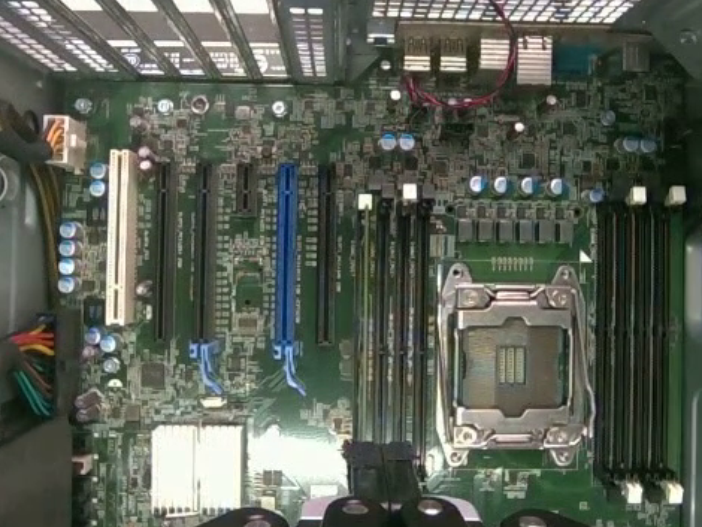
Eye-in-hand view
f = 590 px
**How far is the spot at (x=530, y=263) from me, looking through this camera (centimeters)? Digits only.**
30.7

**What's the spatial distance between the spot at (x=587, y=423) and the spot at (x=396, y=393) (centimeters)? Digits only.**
9.9

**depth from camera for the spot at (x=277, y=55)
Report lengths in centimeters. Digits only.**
26.2

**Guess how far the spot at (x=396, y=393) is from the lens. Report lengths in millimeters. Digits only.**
305

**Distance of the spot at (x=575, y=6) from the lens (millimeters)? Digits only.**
251

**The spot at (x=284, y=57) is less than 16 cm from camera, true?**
No.

